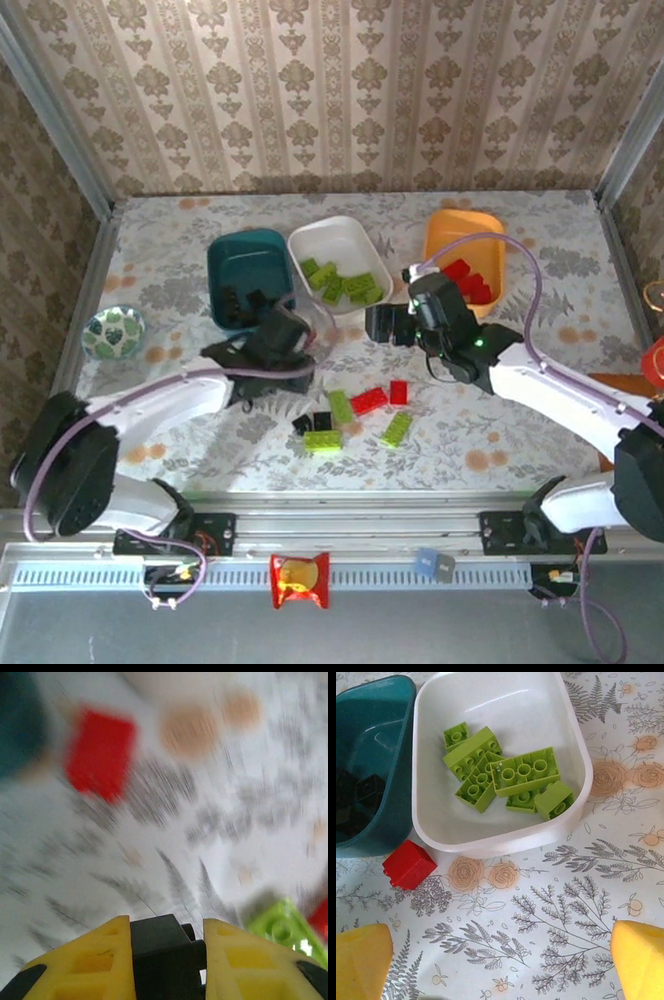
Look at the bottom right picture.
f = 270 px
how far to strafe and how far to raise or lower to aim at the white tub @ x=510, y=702 right: 0.02 meters, up: 0.08 meters
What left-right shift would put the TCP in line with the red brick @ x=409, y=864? left: 0.09 meters
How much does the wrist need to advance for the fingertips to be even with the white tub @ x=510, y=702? 0.32 meters
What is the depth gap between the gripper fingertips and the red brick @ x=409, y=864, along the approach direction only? 0.17 meters
